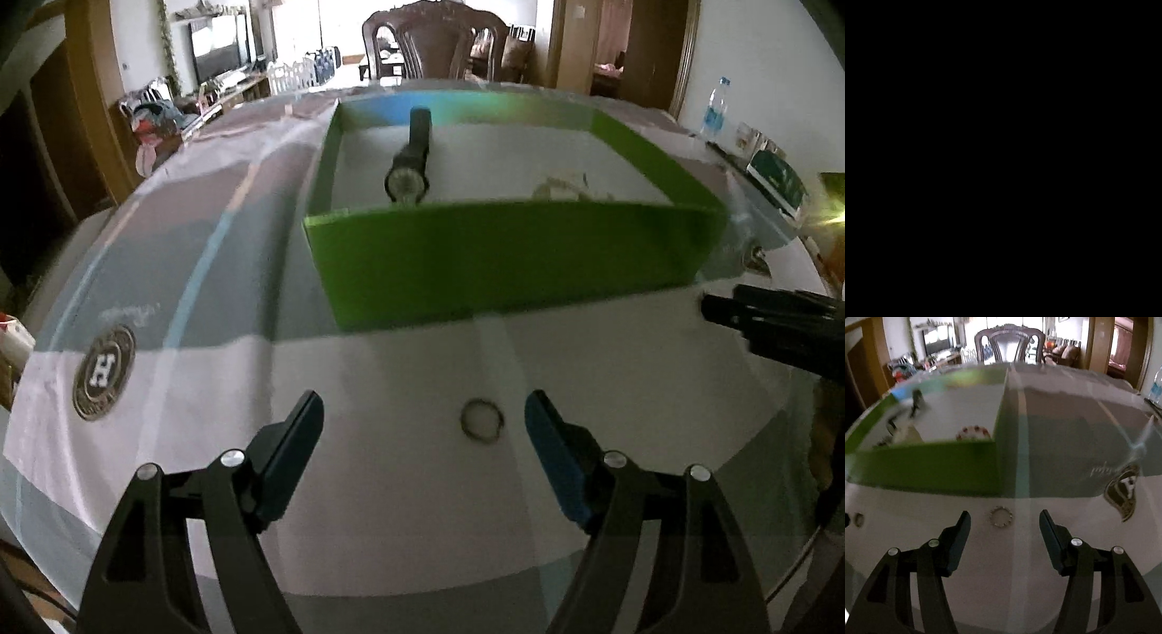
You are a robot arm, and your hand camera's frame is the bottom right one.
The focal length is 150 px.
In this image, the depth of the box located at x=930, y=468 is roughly 12.3 centimeters.
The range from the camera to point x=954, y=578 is 10.7 centimeters.
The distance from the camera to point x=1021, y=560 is 11.6 centimeters.
